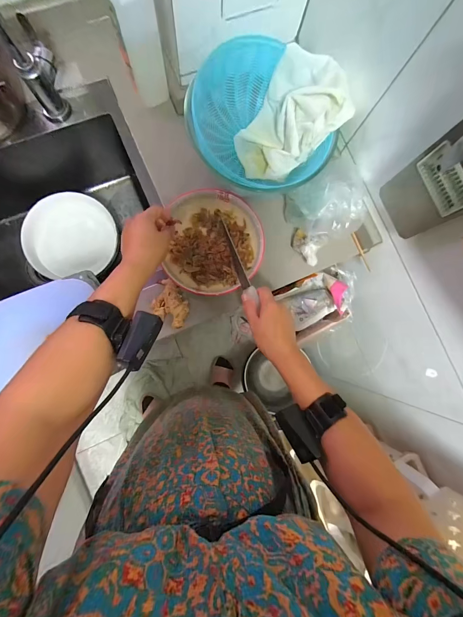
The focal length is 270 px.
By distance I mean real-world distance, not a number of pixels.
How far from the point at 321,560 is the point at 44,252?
0.805m

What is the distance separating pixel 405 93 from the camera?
0.389m

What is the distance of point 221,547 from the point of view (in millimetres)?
224

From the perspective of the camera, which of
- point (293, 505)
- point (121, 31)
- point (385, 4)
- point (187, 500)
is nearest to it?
point (187, 500)

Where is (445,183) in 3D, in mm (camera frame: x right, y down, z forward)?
(280, -164, 358)

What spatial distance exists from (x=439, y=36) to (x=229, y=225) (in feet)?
1.219

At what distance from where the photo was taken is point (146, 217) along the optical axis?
1.375 feet

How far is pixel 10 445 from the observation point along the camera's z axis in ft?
0.748

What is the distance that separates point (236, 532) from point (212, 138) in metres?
0.563

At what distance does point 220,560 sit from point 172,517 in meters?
0.087

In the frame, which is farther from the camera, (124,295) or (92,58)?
(92,58)

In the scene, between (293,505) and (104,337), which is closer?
(104,337)

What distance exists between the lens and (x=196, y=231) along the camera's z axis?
1.757 ft

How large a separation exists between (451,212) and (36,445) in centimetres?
54.5

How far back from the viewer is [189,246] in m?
0.531

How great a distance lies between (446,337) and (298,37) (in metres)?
0.632

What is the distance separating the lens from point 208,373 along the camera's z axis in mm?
1300

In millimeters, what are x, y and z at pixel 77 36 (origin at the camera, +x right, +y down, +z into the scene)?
(-331, -583, 586)

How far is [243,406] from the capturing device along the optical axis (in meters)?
0.692

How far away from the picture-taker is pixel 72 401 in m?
0.269

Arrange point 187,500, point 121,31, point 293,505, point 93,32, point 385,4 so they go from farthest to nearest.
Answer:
point 93,32
point 121,31
point 385,4
point 293,505
point 187,500

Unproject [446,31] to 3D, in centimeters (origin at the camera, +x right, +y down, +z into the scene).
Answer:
(24.9, -32.1, 31.7)

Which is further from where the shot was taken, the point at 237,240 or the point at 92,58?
the point at 92,58
